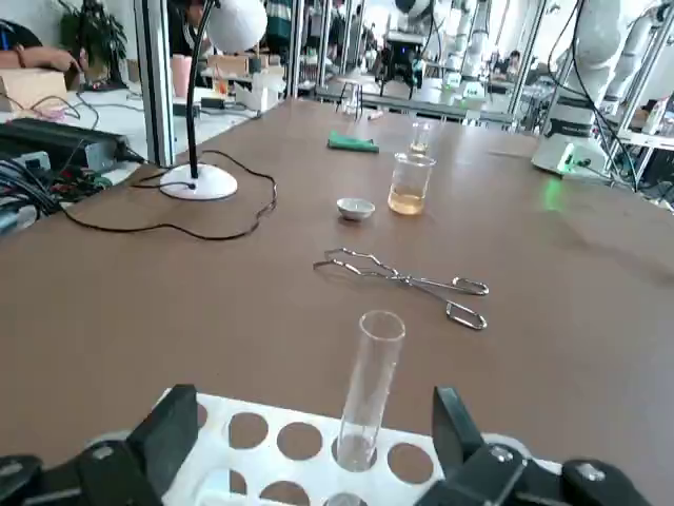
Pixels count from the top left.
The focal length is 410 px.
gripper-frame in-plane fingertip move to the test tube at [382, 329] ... right: 2.6 centimetres; up: 2.0 centimetres
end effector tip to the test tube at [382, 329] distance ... 3.6 centimetres
